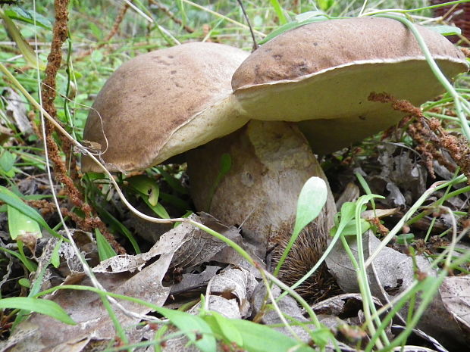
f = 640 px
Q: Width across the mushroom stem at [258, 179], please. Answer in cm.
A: 4.9 centimeters
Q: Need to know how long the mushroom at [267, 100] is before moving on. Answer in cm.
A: 15.7 centimeters
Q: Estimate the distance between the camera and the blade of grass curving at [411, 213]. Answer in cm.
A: 21.9 centimeters
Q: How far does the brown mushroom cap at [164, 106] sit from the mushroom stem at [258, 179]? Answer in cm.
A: 5.4 centimeters
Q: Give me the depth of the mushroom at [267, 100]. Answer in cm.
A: 23.7 centimeters
